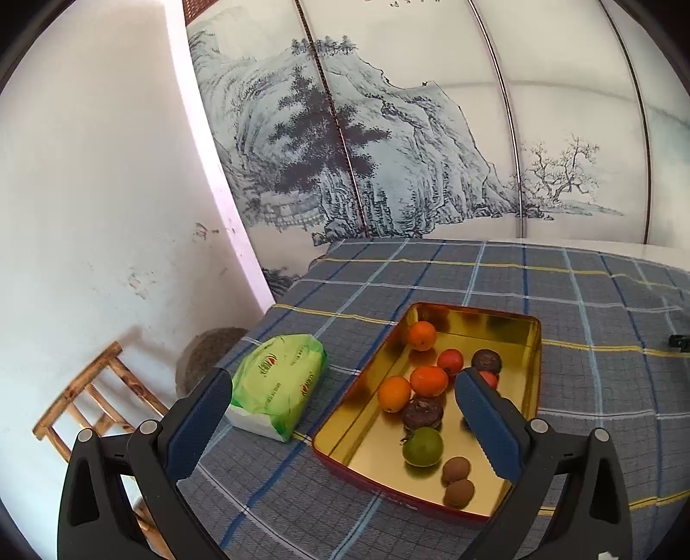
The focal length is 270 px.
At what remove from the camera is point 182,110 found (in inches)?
28.54

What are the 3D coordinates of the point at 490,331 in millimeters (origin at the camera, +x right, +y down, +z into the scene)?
(191, 50, 306)

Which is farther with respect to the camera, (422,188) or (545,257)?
(422,188)

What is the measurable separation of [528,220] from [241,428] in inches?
33.35

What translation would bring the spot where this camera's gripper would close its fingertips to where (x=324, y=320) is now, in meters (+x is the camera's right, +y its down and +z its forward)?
(-0.032, 0.014, 0.333)

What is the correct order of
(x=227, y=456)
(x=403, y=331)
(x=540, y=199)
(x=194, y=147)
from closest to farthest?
(x=227, y=456)
(x=403, y=331)
(x=540, y=199)
(x=194, y=147)

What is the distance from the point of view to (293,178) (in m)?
0.814

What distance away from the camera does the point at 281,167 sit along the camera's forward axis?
80.3cm

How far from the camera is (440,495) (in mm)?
171

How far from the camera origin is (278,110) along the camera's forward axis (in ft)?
2.258

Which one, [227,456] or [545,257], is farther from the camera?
[545,257]

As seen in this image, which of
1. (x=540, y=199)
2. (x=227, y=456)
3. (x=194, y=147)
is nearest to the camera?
(x=227, y=456)

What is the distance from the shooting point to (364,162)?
0.715 meters

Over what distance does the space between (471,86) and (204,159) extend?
97.3 cm

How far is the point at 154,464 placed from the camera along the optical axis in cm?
4.5

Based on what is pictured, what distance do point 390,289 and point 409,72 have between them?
0.601 metres

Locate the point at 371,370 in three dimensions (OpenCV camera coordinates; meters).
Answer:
(0.030, 0.085, 0.282)

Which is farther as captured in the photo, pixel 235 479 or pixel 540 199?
pixel 540 199

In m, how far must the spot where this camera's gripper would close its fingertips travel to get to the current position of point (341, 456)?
0.167

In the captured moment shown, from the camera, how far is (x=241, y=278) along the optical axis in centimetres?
109.8

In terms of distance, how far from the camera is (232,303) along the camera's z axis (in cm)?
106.0

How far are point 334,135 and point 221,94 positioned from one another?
0.485m

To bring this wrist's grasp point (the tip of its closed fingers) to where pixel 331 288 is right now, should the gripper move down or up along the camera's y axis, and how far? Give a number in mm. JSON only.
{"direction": "up", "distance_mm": 44}

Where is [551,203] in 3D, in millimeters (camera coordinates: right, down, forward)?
(600, -256, 561)

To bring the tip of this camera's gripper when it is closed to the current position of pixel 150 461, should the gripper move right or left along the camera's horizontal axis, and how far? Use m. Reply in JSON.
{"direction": "left", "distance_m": 0.051}

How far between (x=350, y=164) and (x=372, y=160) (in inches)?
2.76

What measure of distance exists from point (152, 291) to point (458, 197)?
1.024 meters
